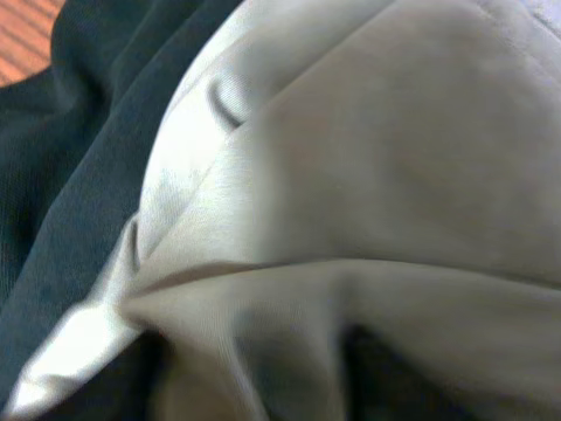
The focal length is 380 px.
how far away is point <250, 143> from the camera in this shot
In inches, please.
3.9 inches.
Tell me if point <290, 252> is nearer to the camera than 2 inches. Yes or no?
No.
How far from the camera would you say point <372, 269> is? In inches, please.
3.8 inches.
